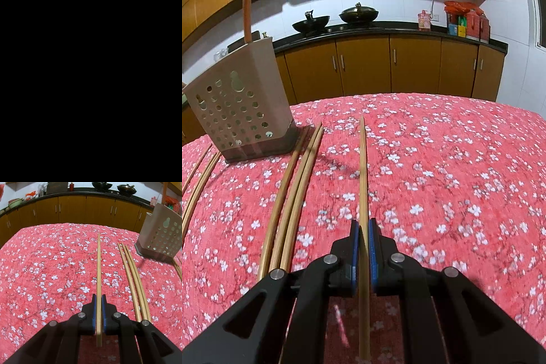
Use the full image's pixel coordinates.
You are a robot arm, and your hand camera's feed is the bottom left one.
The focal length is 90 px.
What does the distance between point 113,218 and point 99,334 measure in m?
1.35

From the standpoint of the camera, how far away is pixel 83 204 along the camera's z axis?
967mm

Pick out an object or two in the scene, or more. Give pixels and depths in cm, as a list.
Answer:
- beige perforated utensil holder (164, 237): 15.1 cm
- red floral tablecloth (46, 274): 15.0 cm

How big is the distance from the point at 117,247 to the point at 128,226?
1264 millimetres

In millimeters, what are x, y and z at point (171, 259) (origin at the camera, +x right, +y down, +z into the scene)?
(243, -44, 198)

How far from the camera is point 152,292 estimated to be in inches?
5.49

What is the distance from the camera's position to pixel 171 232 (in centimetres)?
13.4

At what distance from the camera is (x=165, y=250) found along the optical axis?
0.18m

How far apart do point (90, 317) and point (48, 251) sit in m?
0.17

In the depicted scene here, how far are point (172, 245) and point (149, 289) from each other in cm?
14.9

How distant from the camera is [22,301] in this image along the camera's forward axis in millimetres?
113

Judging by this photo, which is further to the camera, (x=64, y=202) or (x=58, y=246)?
(x=64, y=202)

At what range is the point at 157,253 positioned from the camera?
191 millimetres

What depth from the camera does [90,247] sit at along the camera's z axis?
0.690 ft

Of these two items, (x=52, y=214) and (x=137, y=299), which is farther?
(x=52, y=214)

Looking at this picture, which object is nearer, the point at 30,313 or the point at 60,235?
the point at 30,313

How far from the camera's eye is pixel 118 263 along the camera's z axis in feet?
0.60

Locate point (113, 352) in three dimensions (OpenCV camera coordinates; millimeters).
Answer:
(26, 99, 79)
